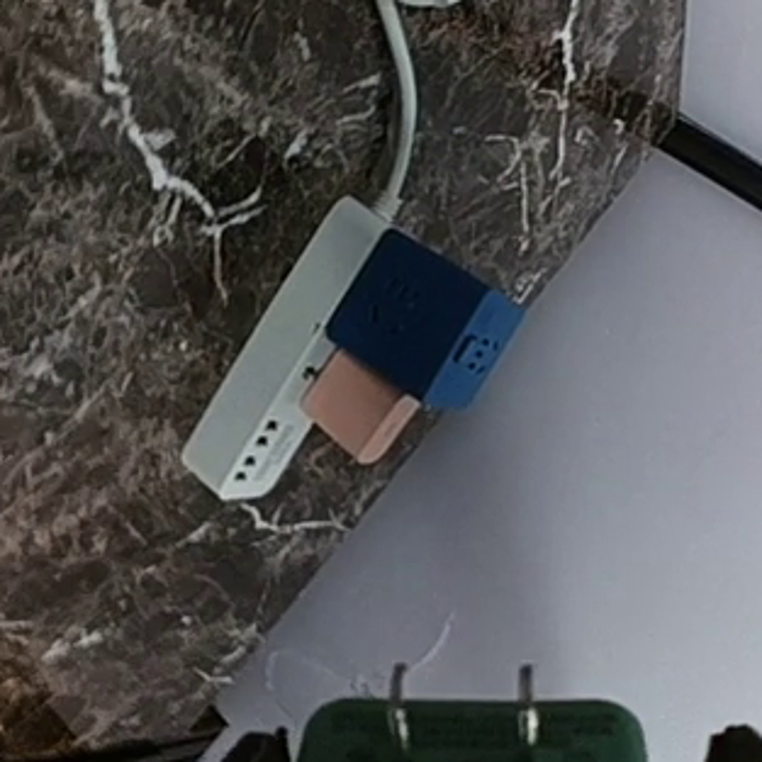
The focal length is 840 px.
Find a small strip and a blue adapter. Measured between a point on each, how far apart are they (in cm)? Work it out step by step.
Small strip: pixel (271, 415), depth ≈ 39.0 cm
Blue adapter: pixel (424, 317), depth ≈ 36.4 cm
Gap in the image plane ≈ 8.9 cm
Depth gap = 39.0 - 36.4 = 2.6 cm
Total distance = √(gap in the image plane² + depth gap²) = √(8.9² + 2.6²) = 9.3 cm
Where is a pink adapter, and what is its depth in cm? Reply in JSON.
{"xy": [351, 410], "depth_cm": 39.6}
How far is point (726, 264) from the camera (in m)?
0.790
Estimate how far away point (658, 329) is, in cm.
77.6
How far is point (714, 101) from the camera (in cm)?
75.1
